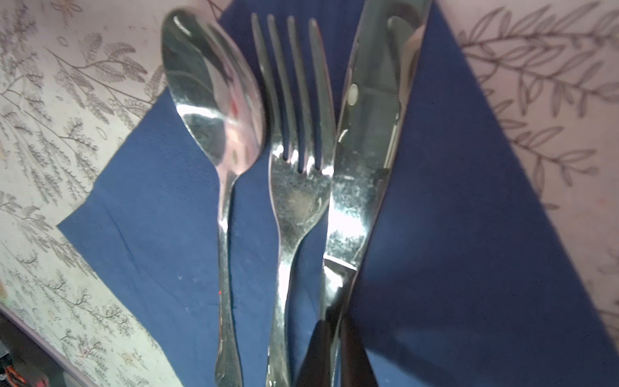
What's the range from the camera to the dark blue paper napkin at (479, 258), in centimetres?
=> It's roughly 6.9 centimetres from the lens.
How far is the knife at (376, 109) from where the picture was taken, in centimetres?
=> Its depth is about 6.7 centimetres.
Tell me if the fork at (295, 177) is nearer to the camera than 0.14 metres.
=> Yes
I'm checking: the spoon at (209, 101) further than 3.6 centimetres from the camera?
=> Yes
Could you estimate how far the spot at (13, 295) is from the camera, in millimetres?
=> The camera is 282 millimetres from the spot at (13, 295).
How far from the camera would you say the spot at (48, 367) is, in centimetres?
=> Around 28.2 centimetres.
